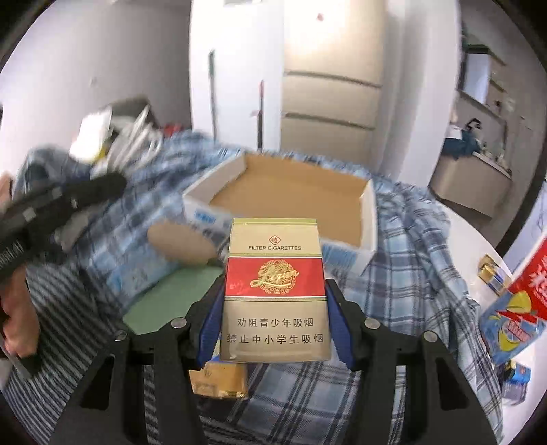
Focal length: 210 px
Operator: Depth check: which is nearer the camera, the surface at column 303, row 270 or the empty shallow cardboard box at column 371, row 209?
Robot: The surface at column 303, row 270.
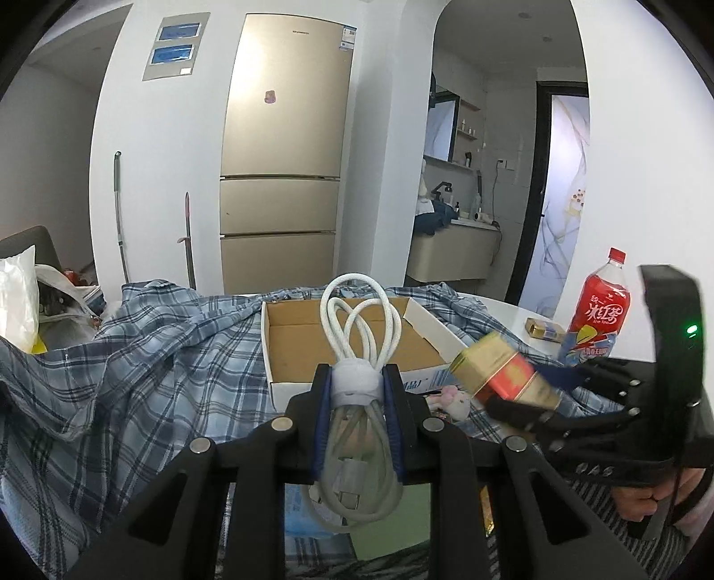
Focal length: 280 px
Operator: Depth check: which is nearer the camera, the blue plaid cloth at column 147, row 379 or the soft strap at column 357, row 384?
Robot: The soft strap.
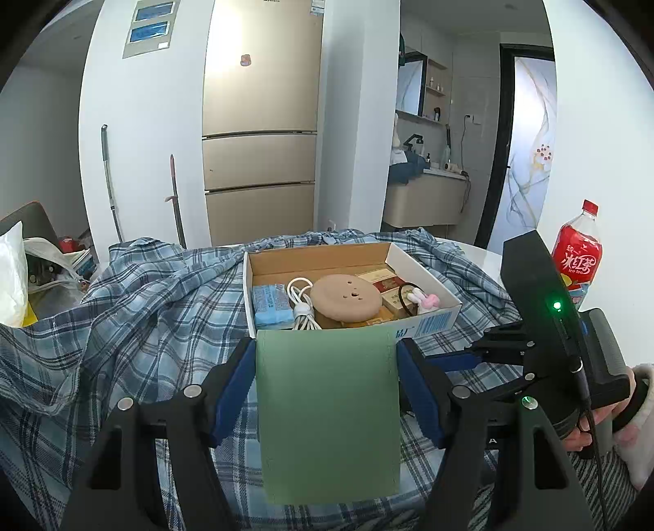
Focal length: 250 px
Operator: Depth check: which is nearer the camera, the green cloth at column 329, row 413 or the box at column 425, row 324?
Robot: The green cloth.
